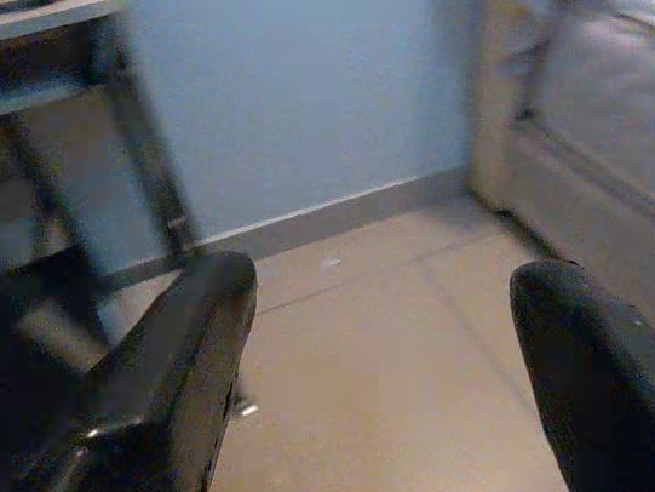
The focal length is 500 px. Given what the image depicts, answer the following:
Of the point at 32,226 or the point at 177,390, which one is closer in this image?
the point at 177,390

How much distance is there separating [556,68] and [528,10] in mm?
110

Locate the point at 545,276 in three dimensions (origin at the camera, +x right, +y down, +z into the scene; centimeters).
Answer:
(4.0, 0.6, 8.9)

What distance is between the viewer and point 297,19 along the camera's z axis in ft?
2.913

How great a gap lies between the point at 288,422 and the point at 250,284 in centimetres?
80.0

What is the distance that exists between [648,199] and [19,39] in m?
0.826

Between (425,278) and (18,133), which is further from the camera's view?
(425,278)

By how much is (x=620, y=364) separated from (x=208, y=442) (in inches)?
2.33

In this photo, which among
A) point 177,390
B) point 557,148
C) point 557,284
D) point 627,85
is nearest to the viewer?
point 177,390

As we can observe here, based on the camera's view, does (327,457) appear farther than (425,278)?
No

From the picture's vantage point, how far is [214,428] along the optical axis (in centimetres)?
7.9

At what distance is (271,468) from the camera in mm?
798

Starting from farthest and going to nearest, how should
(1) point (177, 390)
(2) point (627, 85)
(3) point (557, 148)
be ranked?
(3) point (557, 148) → (2) point (627, 85) → (1) point (177, 390)

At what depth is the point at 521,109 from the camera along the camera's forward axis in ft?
3.173

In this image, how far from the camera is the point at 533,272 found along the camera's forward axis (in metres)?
0.093

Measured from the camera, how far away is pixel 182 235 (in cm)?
91.5

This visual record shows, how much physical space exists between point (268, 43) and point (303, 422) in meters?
0.669

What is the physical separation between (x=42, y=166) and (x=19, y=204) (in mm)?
81

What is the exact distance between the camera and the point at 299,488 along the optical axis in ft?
2.535

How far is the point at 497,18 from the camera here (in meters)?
0.891

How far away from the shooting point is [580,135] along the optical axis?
2.724ft

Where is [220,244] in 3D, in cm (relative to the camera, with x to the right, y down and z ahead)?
(-23.4, -0.3, 110.2)

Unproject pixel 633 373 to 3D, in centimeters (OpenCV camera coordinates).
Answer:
(3.9, 1.6, 6.1)
